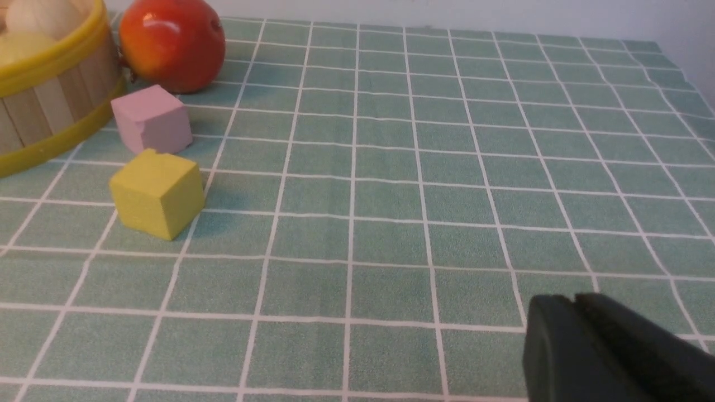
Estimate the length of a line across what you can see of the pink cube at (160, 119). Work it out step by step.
Physical size ≈ 5.1 cm
Opposite edges: (119, 134), (187, 111)
Apparent size = √((187 − 119)² + (134 − 111)²) = 72 px
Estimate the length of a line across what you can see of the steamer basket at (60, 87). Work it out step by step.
Physical size ≈ 6.9 cm
Opposite edges: (25, 60), (92, 133)
Apparent size = √((92 − 25)² + (133 − 60)²) = 99 px
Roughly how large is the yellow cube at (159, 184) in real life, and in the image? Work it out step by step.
Physical size ≈ 4.8 cm
Opposite edges: (143, 231), (170, 154)
Apparent size = √((170 − 143)² + (231 − 154)²) = 82 px
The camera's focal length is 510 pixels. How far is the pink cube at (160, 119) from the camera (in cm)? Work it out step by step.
Distance from the camera = focal length × physical size / apparent size = 510 × 5.1 / 72 = 36.1 cm
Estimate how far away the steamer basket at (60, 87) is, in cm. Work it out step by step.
Distance from the camera = focal length × physical size / apparent size = 510 × 6.9 / 99 = 35.5 cm
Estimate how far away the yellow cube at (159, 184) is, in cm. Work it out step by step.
Distance from the camera = focal length × physical size / apparent size = 510 × 4.8 / 82 = 29.9 cm
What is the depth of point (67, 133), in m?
0.35
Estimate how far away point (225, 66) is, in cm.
45.8
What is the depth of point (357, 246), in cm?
30.7
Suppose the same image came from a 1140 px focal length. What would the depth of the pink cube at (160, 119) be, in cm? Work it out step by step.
Distance from the camera = focal length × physical size / apparent size = 1140 × 5.1 / 72 = 80.8 cm
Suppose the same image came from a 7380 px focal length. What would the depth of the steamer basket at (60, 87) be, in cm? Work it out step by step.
Distance from the camera = focal length × physical size / apparent size = 7380 × 6.9 / 99 = 514.4 cm
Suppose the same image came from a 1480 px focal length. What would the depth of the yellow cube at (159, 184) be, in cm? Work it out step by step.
Distance from the camera = focal length × physical size / apparent size = 1480 × 4.8 / 82 = 86.6 cm
